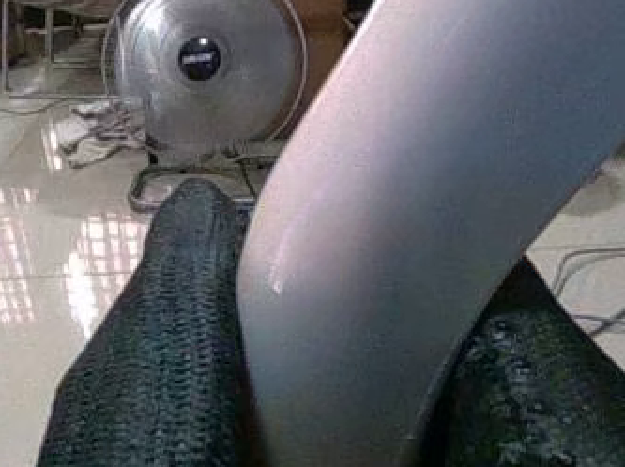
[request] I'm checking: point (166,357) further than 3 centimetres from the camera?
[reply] yes
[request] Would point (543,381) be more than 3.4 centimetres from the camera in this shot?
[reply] yes
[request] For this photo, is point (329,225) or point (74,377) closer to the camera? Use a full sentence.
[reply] Of the two, point (329,225) and point (74,377), the one nearest the camera is point (329,225).
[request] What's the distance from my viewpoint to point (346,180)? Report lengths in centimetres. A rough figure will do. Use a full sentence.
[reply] In camera coordinates, point (346,180) has a depth of 6 centimetres.
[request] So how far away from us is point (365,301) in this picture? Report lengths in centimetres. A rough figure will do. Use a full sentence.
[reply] Along the camera's viewing axis, point (365,301) is 6 centimetres out.
